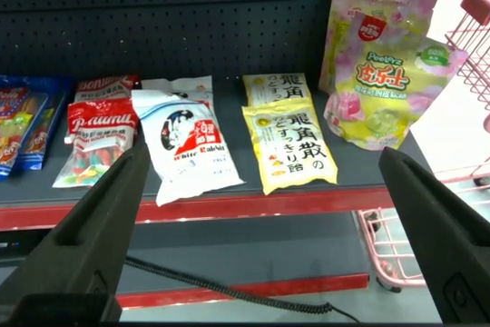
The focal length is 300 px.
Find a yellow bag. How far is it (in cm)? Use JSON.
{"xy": [290, 148], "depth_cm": 48.9}
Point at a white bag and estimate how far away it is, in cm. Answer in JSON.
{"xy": [193, 163], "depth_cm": 44.0}
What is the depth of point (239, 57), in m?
0.586
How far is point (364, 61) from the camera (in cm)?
44.2
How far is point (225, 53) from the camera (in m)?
0.576
